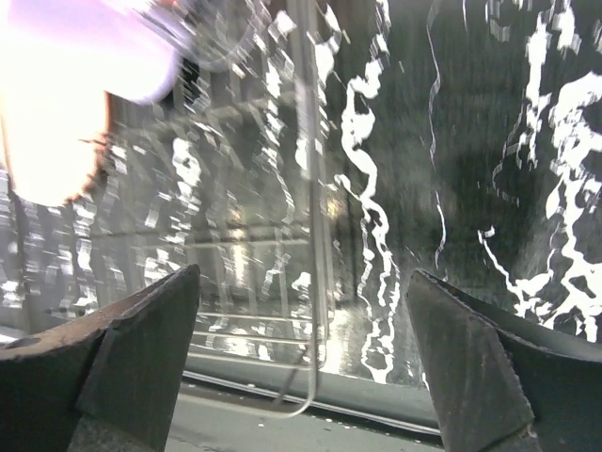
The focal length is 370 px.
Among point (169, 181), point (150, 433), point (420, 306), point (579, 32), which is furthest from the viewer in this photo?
point (169, 181)

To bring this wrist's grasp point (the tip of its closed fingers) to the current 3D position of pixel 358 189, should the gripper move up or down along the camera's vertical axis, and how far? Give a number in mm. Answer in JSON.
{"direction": "up", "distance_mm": 50}

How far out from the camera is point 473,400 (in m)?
0.092

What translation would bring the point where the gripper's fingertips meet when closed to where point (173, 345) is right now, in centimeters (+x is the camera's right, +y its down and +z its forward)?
(-4.2, 1.9, -2.7)

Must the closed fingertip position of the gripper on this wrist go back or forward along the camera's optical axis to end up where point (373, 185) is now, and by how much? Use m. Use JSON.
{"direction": "forward", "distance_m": 0.129}

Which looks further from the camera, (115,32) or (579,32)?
(115,32)

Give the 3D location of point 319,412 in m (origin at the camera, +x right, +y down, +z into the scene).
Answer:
(0.013, 0.157, 0.316)

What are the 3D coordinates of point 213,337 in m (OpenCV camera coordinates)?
(-0.088, 0.104, 0.355)

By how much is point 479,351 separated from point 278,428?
292mm

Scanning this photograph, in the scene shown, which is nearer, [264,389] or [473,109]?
[473,109]

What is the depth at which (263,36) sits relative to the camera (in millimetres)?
305

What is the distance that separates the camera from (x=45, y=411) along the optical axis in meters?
0.063

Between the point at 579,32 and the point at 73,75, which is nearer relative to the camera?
the point at 579,32

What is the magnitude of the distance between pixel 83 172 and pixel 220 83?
197mm

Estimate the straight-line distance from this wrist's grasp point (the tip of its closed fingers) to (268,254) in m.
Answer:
0.174

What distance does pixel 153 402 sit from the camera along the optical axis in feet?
0.348

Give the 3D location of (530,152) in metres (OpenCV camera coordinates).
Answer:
(0.145, -0.050, 0.234)

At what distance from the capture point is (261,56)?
0.307 m

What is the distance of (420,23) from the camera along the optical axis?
10.01 inches

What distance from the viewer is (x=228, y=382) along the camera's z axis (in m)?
0.355

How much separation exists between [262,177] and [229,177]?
0.116 feet

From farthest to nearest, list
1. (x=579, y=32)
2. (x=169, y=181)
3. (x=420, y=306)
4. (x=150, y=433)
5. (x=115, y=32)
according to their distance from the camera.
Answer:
1. (x=169, y=181)
2. (x=115, y=32)
3. (x=579, y=32)
4. (x=420, y=306)
5. (x=150, y=433)

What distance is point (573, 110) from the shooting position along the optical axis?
223 mm

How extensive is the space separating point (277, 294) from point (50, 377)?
0.849 ft

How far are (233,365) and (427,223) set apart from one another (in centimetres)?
22.2

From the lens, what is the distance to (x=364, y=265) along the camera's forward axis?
0.938 feet

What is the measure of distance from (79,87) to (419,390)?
0.443 metres
